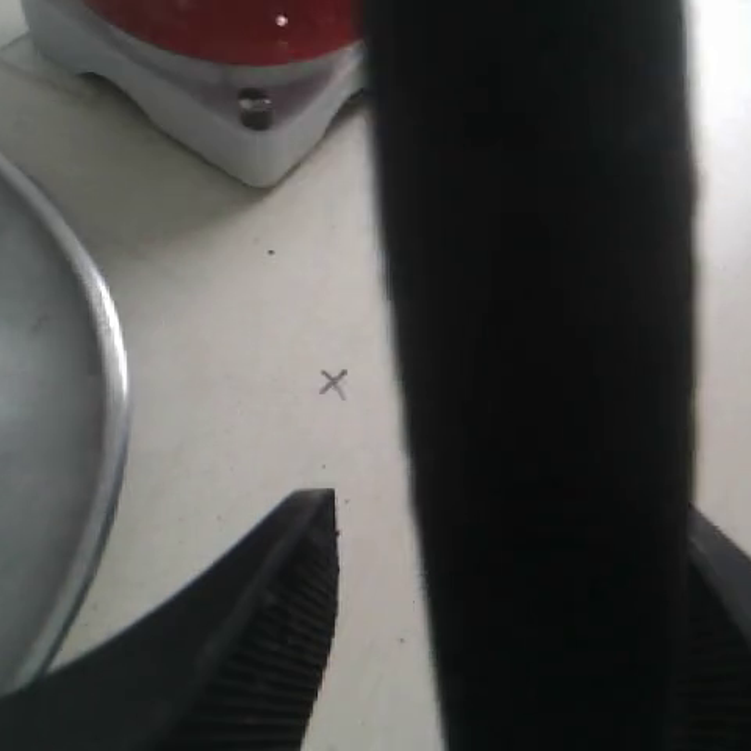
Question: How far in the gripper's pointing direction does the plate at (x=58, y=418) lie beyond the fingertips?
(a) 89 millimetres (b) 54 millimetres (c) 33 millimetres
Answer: b

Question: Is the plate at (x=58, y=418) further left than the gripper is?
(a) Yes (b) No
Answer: a

